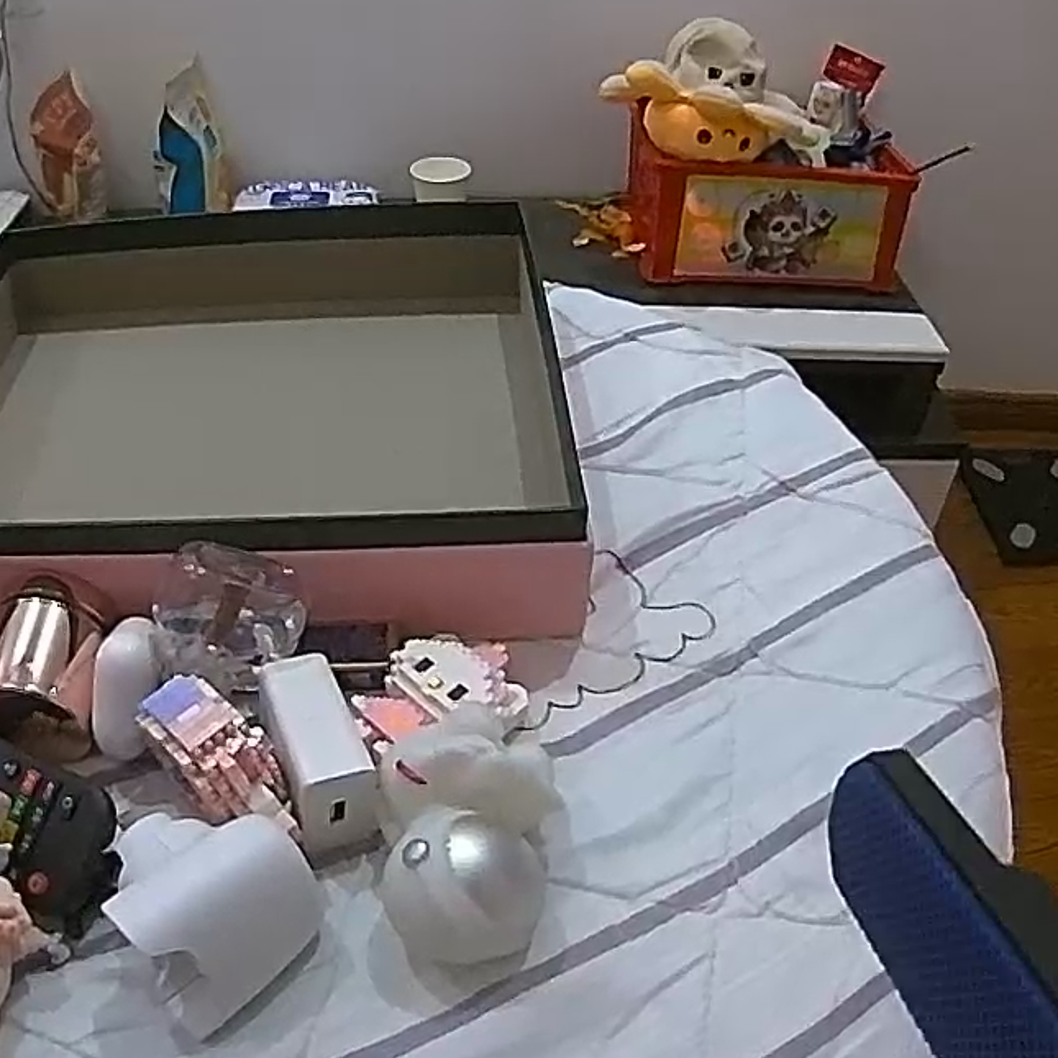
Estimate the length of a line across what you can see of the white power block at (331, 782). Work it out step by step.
Physical span ≈ 6.6 cm
Endpoints: (289, 656), (355, 854)
Span in pixels = √((355 − 289)² + (854 − 656)²) = 209 px
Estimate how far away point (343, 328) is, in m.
0.515
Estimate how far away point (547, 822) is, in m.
0.302
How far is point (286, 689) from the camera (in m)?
0.306
